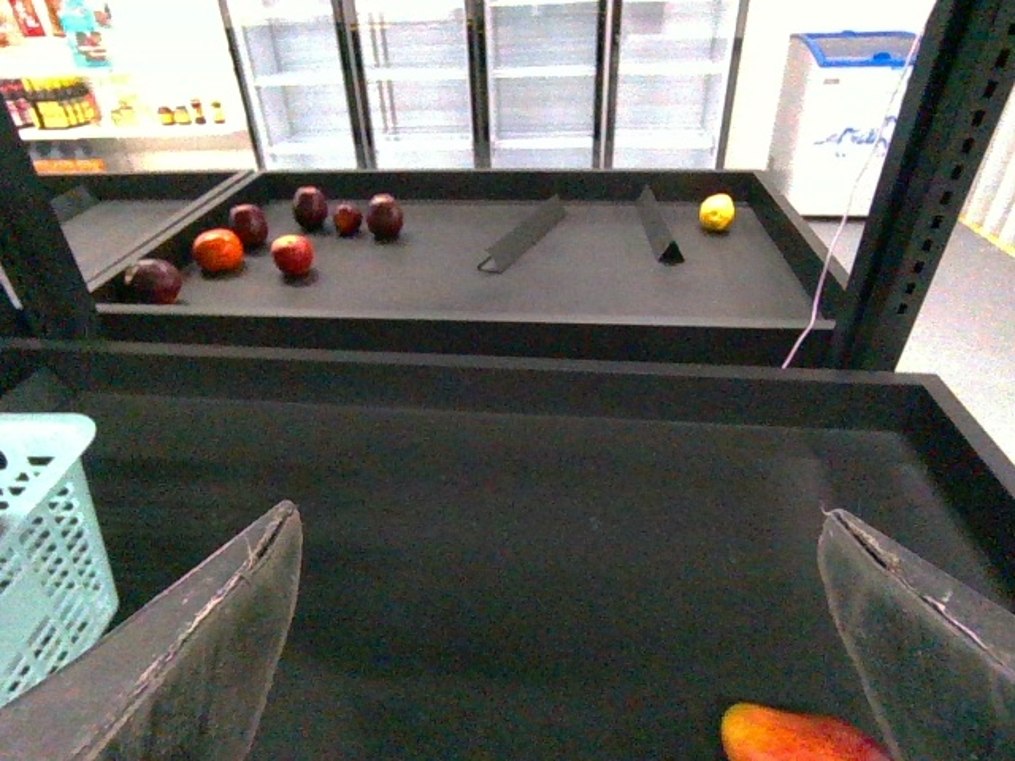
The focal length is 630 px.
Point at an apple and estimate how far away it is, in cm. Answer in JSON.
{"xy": [291, 249], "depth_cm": 110.8}
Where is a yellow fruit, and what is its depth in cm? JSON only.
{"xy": [717, 213], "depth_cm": 125.3}
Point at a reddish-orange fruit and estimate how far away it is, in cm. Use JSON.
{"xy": [758, 733], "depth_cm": 42.2}
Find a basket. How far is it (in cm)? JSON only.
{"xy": [57, 593], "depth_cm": 45.8}
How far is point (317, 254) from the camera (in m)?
1.215
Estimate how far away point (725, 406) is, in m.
0.736
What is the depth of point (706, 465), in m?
0.687
